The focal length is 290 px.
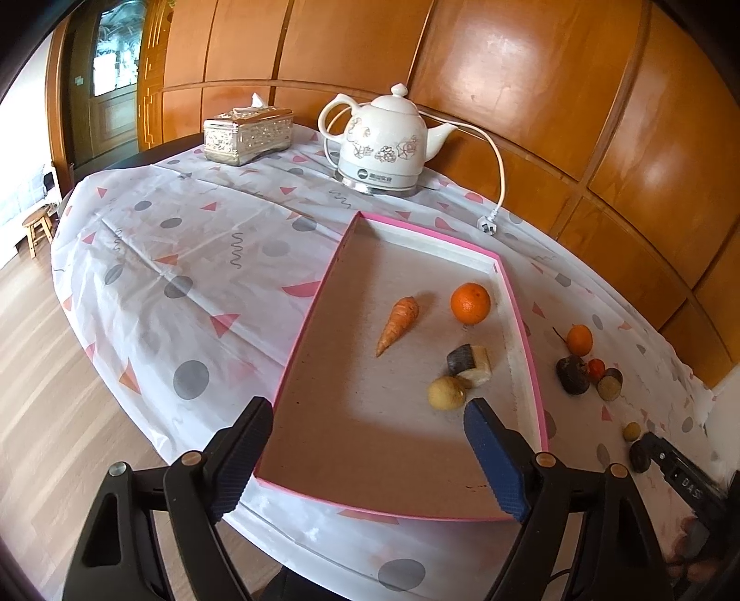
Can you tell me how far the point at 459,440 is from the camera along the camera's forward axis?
0.612 ft

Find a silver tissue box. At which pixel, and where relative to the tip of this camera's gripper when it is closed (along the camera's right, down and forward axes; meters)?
(248, 134), offset (-0.226, -0.391, 0.288)

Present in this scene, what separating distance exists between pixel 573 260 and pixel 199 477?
625 mm

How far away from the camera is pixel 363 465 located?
0.163 m

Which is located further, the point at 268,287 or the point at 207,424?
the point at 268,287

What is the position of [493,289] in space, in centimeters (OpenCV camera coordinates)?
(15.2, -3.9, 31.8)

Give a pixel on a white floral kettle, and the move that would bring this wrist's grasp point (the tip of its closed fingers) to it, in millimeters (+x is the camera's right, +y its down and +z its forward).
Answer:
(384,144), offset (27, -310, 246)

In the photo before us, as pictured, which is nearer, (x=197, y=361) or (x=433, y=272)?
(x=197, y=361)

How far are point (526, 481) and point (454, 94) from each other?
0.598m

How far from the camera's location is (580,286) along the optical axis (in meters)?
0.371

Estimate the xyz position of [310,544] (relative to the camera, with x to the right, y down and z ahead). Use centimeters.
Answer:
(-3.6, 13.9, 13.5)

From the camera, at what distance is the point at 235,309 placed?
0.224 metres

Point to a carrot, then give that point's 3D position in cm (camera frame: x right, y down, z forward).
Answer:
(398, 324), at (2.5, 0.2, 23.0)

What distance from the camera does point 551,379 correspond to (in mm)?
253

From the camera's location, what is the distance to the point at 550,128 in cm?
34.5

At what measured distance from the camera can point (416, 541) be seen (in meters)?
0.137

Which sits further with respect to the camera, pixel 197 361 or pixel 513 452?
pixel 197 361

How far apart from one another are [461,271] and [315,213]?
20.3cm

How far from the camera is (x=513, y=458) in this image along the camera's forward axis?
0.071m

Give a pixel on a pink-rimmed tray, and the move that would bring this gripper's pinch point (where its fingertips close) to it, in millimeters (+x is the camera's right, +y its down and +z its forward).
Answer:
(305, 324), offset (-43, -33, 66)

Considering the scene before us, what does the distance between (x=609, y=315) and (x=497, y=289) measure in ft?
0.901

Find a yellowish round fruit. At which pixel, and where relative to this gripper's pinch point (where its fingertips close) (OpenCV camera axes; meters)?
(447,393), offset (0.054, 0.014, 0.054)
